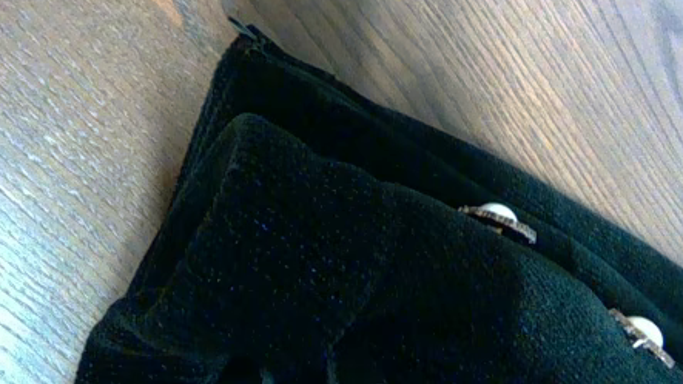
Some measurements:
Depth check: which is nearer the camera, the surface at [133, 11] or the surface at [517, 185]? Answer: surface at [133, 11]
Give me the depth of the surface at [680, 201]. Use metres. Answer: 0.353
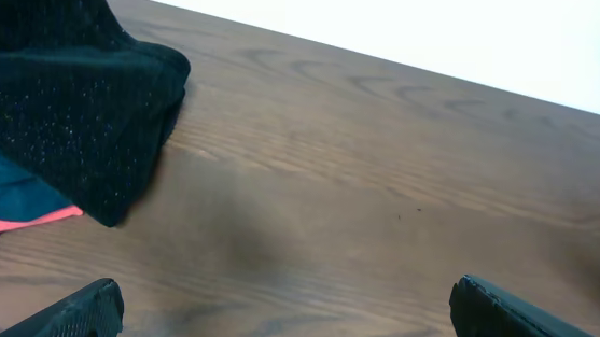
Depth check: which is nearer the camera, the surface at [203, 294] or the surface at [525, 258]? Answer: surface at [203, 294]
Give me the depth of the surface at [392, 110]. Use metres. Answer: 0.631
